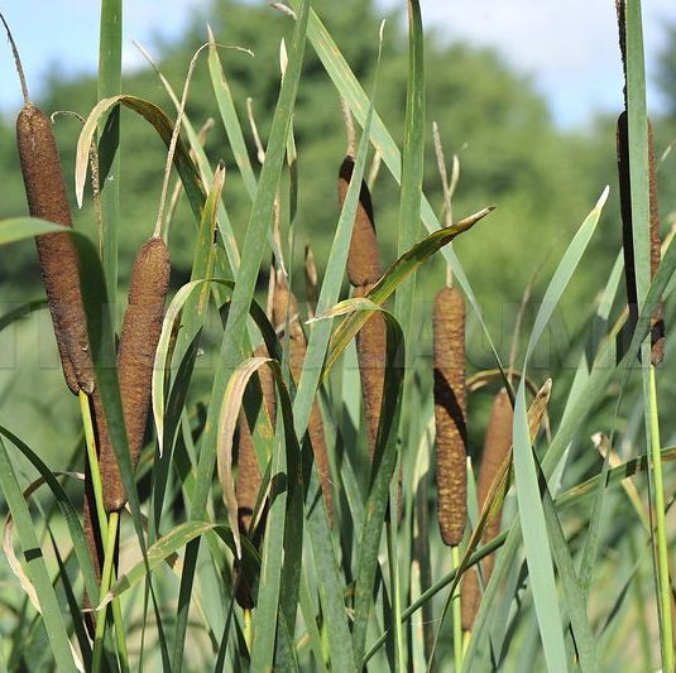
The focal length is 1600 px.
Along its longest axis, the brown cattail tip spike at pixel (54, 244) measures 166 mm.
The real width of the brown cattail tip spike at pixel (54, 244) is roughly 20 mm.
The real width of the cattail stem at pixel (456, 614) is roughly 6 mm.
The brown cattail tip spike at pixel (54, 244) has a depth from the camera of 900 mm.
